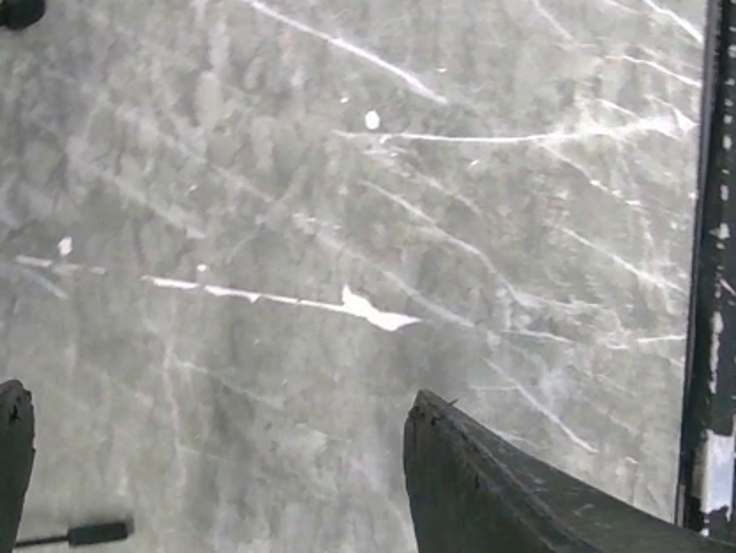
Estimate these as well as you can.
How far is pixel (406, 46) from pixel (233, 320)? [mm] I'd say 143mm.
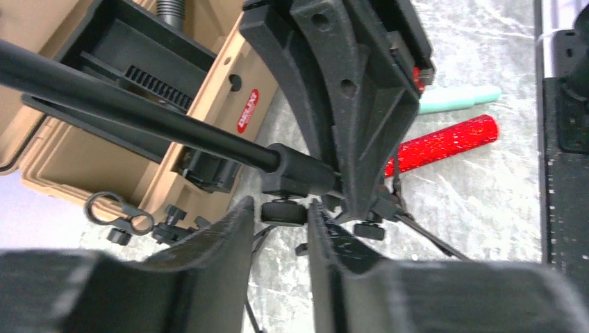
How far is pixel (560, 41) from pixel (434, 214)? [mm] I'd say 318mm.
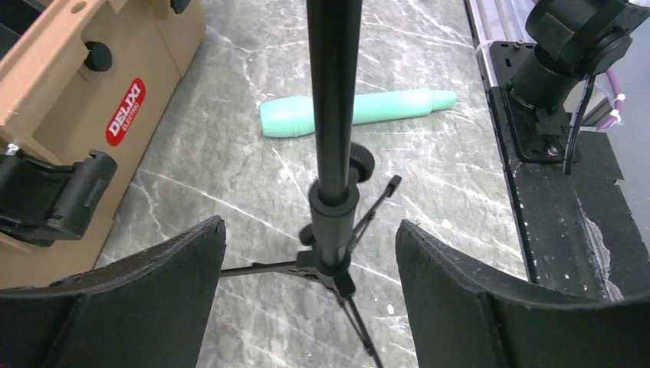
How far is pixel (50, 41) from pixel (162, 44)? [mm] I'd say 164mm.
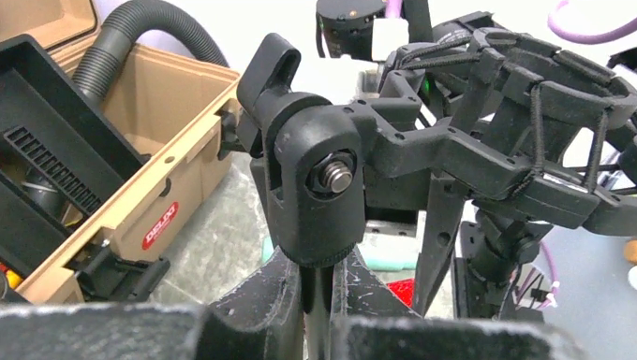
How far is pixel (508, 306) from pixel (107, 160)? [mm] I'd say 593mm.
